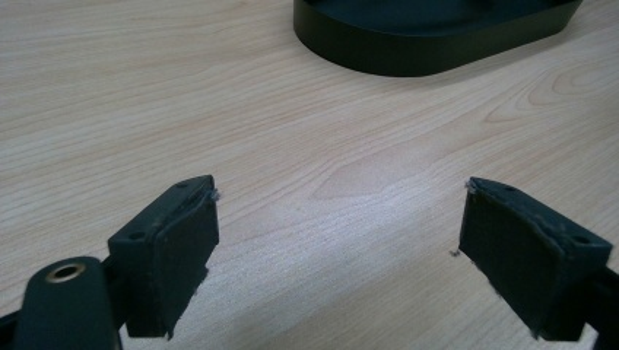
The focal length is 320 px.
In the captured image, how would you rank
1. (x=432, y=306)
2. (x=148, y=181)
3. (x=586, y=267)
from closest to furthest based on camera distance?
(x=586, y=267)
(x=432, y=306)
(x=148, y=181)

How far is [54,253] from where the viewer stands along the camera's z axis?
130 mm

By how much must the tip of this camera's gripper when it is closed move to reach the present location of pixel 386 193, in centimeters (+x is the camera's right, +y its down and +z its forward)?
(2.9, 0.2, 4.7)

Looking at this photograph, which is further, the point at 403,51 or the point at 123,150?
the point at 403,51

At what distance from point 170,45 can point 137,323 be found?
22.4 centimetres

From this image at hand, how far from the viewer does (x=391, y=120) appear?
0.646ft

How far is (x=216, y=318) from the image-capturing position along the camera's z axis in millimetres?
118

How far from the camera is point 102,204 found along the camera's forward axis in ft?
0.480

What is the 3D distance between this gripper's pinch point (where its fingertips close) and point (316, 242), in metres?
0.036

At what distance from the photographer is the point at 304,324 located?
0.390 ft

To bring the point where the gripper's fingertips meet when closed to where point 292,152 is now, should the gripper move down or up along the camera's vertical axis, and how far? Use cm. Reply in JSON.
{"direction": "up", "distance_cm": 2.0}

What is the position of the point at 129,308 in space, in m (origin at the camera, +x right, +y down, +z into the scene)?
(-0.039, 0.028, 0.067)

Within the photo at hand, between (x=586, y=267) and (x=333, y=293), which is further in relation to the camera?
(x=333, y=293)

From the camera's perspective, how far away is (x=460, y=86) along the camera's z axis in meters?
0.225

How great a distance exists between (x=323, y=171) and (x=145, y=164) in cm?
9.2

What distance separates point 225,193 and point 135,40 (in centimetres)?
16.9

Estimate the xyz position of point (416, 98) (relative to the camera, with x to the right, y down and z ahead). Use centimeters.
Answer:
(7.2, -5.2, 21.3)

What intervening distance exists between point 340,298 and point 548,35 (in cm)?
31.2

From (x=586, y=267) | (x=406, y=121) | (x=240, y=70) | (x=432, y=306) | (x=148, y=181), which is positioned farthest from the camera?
(x=240, y=70)

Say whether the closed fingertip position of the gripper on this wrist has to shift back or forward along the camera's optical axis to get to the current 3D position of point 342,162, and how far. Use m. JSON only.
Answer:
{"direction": "forward", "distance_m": 0.059}

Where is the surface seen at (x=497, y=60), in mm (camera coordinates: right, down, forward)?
(150, -92, 252)

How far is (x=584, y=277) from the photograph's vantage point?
6.2 centimetres

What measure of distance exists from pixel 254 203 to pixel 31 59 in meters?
0.200

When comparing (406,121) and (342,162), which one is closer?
(342,162)

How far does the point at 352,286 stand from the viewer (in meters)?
0.129

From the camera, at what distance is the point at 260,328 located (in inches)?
4.61

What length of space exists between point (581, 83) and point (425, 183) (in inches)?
6.95
